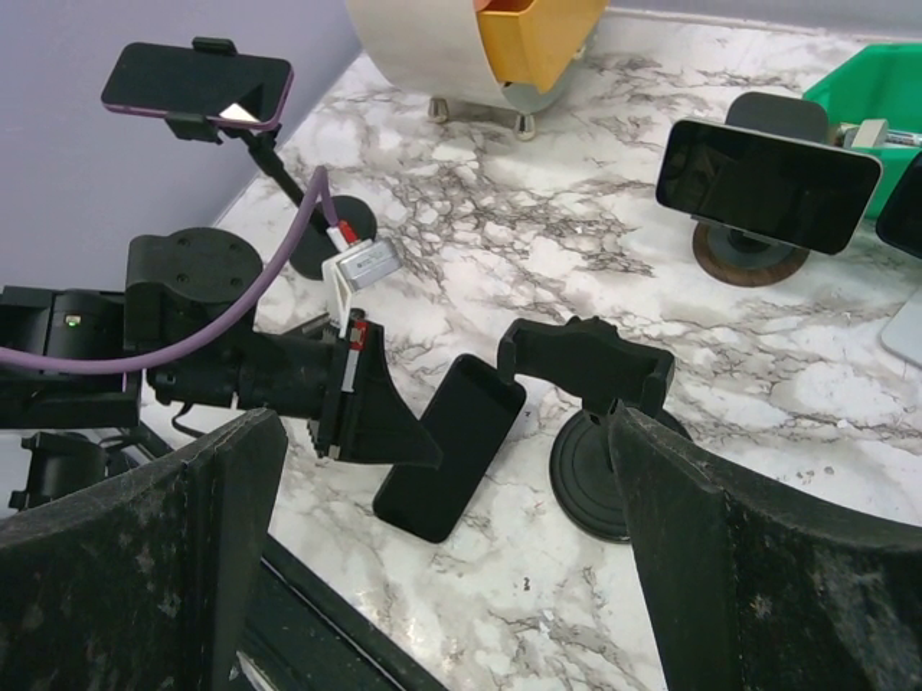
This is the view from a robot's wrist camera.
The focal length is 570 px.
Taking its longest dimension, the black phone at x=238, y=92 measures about 0.15 meters.
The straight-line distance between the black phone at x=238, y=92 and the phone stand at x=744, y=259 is 0.44 meters.
